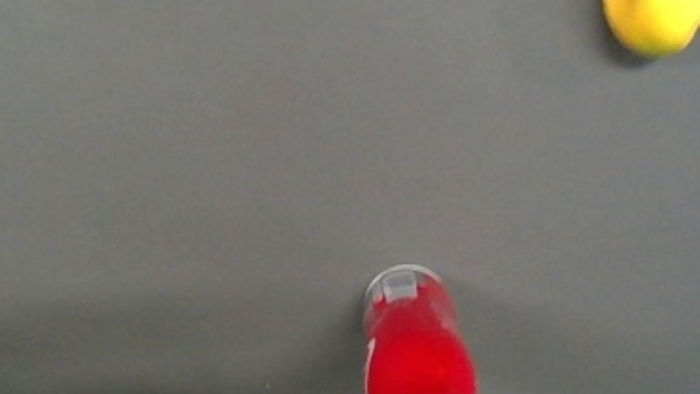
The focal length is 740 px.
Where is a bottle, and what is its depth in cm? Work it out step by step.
Position in the image: (419, 379)
Opposite edges: (366, 390), (476, 387)
Size in pixels = sqrt((476 - 366)**2 + (390 - 387)**2) = 110 px
True size ~ 4.5 cm
Distance = focal length * true size / size in pixels = 740 * 4.5 / 110 = 30.3 cm
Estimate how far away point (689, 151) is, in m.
0.417
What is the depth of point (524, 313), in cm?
43.8
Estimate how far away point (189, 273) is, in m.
0.432
